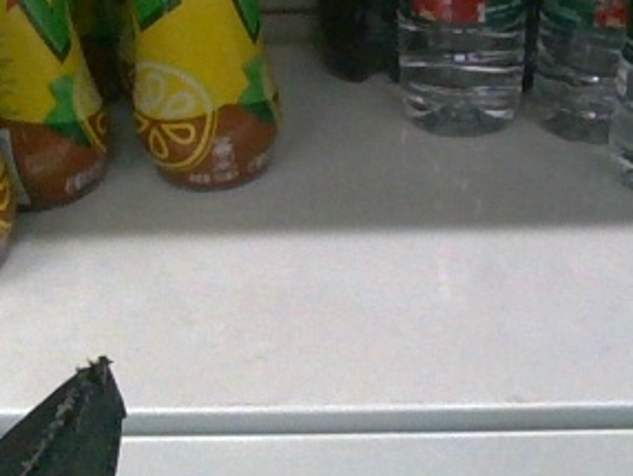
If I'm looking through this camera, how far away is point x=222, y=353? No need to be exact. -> 33 cm
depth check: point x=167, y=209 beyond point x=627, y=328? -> yes
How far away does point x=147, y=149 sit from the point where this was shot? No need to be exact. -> 45 cm
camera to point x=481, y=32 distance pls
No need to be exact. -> 42 cm
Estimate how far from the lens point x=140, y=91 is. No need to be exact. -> 40 cm
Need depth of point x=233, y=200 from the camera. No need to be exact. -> 41 cm
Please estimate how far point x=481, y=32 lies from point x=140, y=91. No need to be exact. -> 16 cm
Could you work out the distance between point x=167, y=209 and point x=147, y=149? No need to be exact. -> 6 cm
